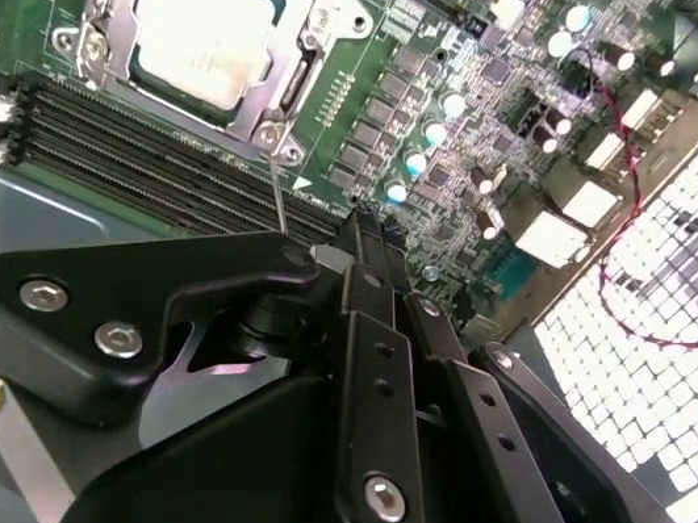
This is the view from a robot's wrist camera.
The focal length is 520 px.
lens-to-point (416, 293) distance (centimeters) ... 12.8
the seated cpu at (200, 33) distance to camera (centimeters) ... 18.3
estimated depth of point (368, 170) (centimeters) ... 21.7
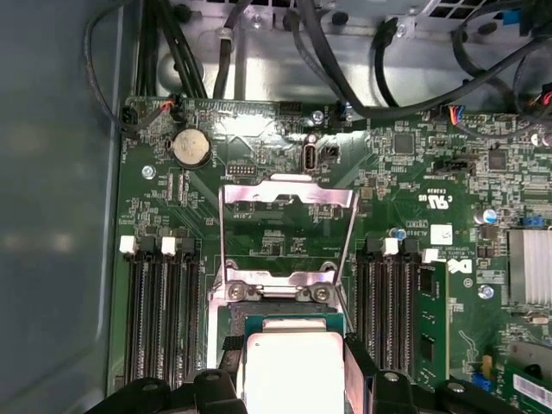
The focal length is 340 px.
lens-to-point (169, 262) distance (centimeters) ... 18.2
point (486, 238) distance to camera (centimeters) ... 19.9
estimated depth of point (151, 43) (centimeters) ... 21.0
